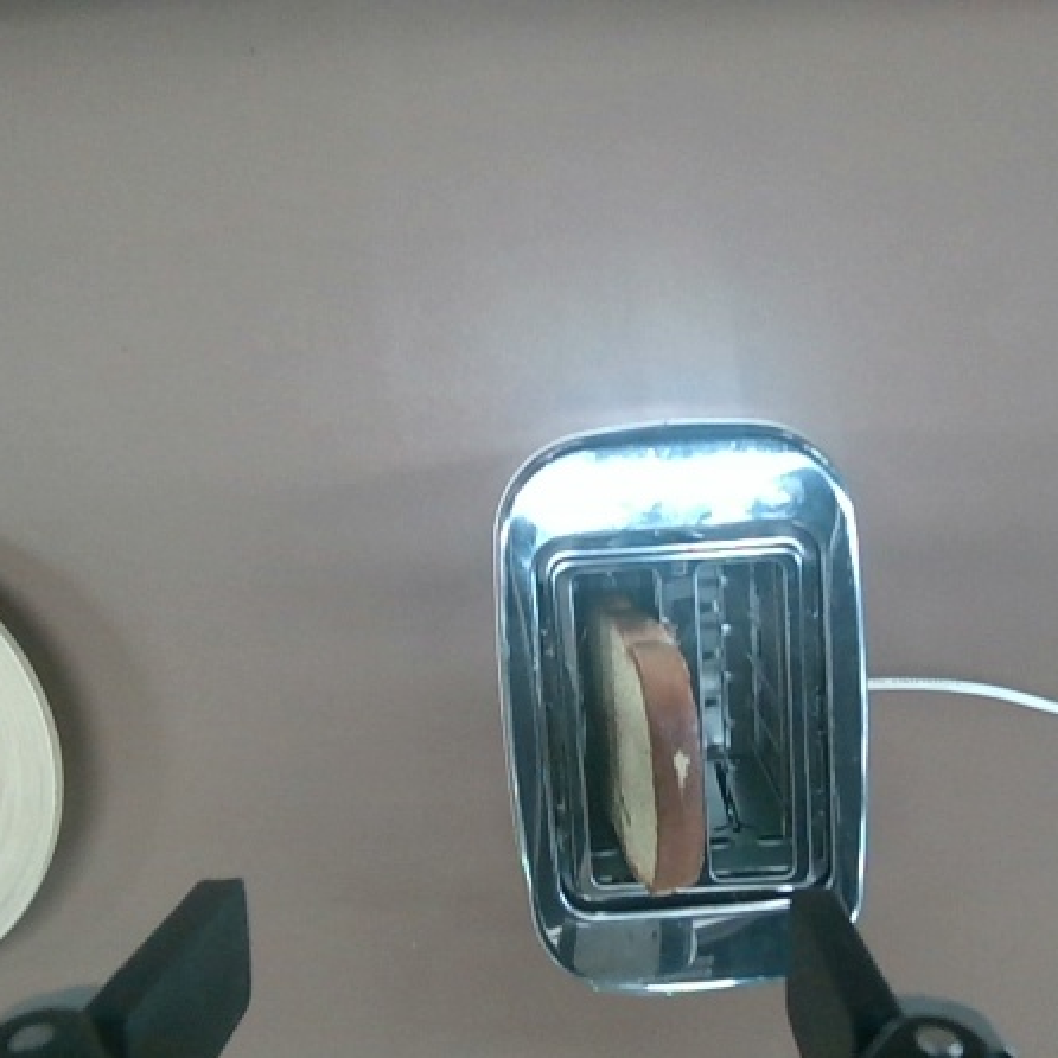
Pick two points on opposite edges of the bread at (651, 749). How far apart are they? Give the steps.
Actual span ≈ 11.1 cm
Opposite edges: (636, 611), (668, 891)
Span in the image = √((668 - 636)² + (891 - 611)²) = 282 px
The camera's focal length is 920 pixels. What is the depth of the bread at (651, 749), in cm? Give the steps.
Depth = focal length · actual span / span in the image = 920 · 11.1 / 282 = 36.2 cm
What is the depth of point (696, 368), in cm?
54.7
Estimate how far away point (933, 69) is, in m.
0.522
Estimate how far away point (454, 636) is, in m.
0.573
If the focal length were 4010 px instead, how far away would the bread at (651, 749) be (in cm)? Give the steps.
Depth = focal length · actual span / span in the image = 4010 · 11.1 / 282 = 157.8 cm
